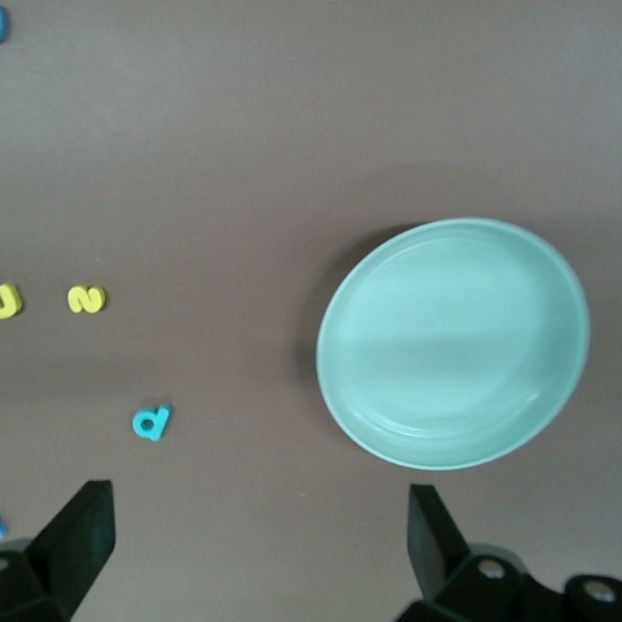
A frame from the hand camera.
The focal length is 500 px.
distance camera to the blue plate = 0.38 meters
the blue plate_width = 0.20 meters
